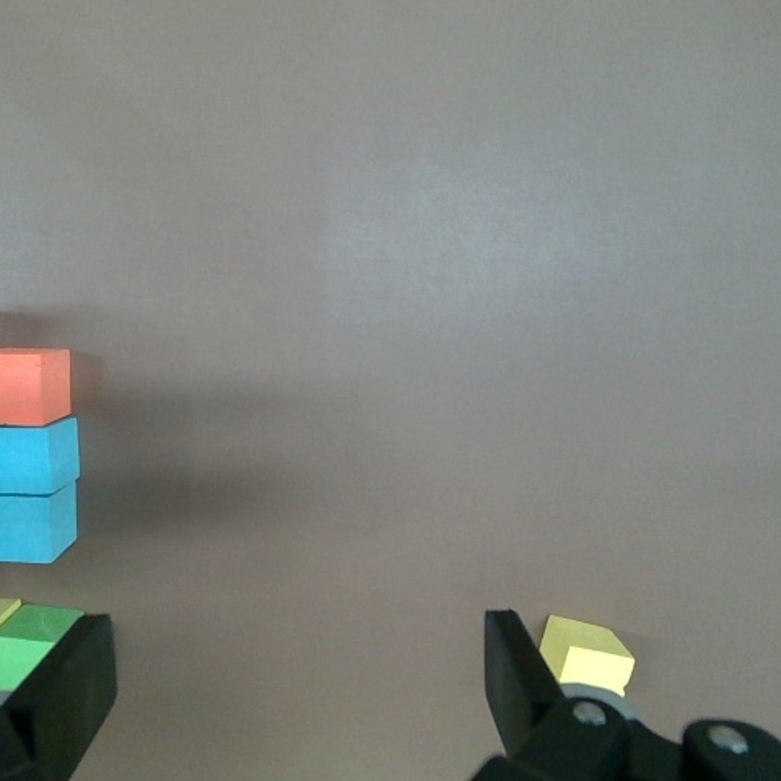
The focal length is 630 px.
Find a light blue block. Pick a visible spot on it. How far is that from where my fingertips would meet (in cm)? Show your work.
Where the fingertips would meet: at (300, 622), depth ≈ 16.4 cm
Light blue block: at (33, 462), depth ≈ 54.7 cm
Ahead = object depth - fingertip depth = 54.7 - 16.4 = 38.3 cm
Right of the fingertips ≈ -25.9 cm
Down from the fingertips ≈ 0.1 cm
Distance = √(ahead² + right² + down²) = √(38.3² + (-25.9)² + 0.1²) = 46.2 cm
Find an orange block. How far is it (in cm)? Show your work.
Pixel: (21, 383)
Opposite edges: (22, 349), (22, 425)
Apparent span = 425 - 349 = 76 px
Real span ≈ 6.6 cm
Distance = focal length × real span / apparent span = 630 × 6.6 / 76 = 54.7 cm
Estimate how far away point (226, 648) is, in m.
0.63
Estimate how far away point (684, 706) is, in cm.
63.3
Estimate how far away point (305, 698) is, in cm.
63.6
